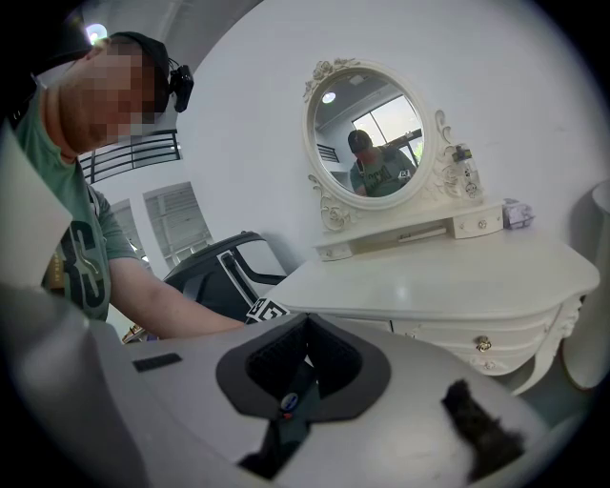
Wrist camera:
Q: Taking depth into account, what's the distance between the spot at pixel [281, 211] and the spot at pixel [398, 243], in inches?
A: Roughly 27.6 in.
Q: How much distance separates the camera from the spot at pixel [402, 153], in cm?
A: Roughly 44.5 cm.
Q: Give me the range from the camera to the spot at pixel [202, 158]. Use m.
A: Roughly 1.339 m.
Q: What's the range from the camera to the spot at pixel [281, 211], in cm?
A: Roughly 92.2 cm.
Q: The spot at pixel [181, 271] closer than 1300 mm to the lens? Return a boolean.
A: True
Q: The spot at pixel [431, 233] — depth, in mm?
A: Roughly 433 mm.
